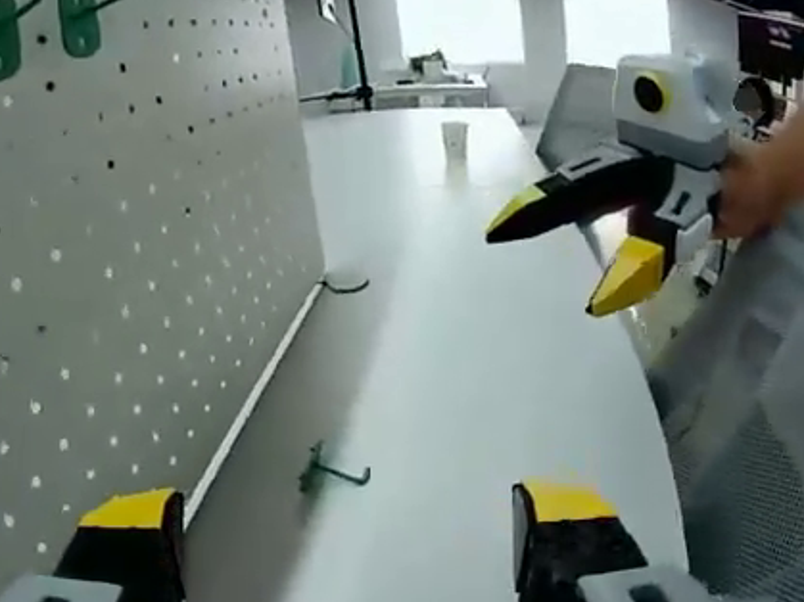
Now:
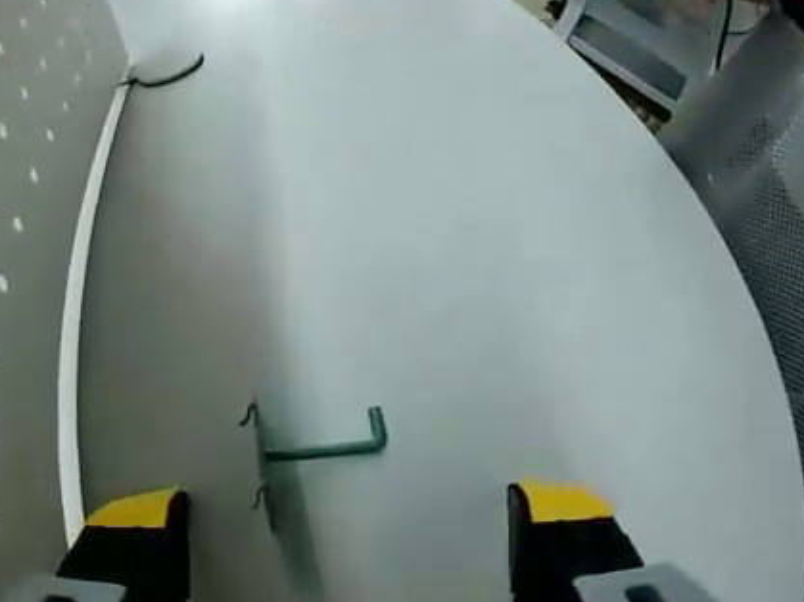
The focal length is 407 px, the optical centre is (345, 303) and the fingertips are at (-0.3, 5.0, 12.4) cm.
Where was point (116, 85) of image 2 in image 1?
[314, 282]
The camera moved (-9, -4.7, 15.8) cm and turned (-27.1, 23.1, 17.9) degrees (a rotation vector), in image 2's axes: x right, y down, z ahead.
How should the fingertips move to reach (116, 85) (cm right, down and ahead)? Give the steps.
Same point in image 1: (314, 282)
Lens distortion: too large to triangulate
Depth by eye ≈ 21.0 cm
Right of the camera ≈ -15.2 cm
Down from the camera ≈ -14.5 cm
From the fingertips = (right, down, depth) - fingertips = (-15.2, -14.5, 21.0) - (-0.3, 5.0, 12.4) = (-14.9, -19.5, 8.6) cm
Between the fingers? no
